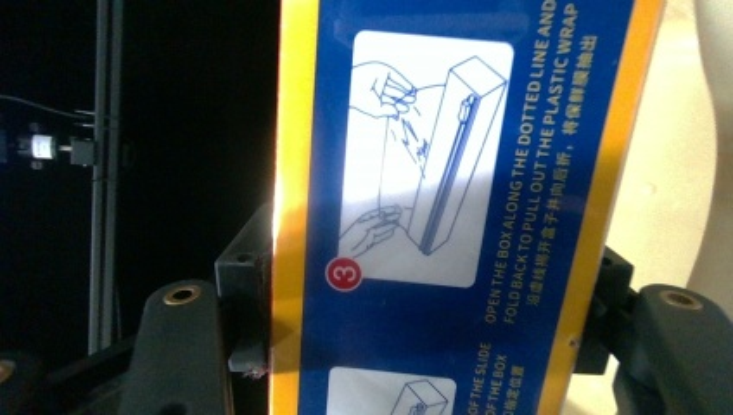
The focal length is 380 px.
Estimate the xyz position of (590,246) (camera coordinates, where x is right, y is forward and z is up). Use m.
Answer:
(0.042, 0.070, -0.007)

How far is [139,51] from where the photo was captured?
2.430 feet

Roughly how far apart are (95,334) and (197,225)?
31.4 cm

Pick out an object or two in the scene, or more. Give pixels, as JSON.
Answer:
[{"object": "printed panel", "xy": [448, 199]}]

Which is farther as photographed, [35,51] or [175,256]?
[175,256]

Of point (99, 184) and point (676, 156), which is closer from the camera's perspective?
point (676, 156)

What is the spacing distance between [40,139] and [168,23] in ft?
1.091

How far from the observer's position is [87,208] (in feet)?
2.532

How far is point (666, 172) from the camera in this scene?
205 millimetres

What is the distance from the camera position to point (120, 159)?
76.9 centimetres

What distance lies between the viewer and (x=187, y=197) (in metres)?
0.843

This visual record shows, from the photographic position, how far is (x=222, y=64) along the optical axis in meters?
0.813

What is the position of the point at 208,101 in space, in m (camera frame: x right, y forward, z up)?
(-0.342, 0.817, 0.235)

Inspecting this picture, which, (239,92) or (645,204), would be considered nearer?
(645,204)

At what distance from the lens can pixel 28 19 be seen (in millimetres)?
666

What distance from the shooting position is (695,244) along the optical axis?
0.193 m

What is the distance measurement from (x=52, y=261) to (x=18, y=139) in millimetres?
248

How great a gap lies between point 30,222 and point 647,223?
972 mm
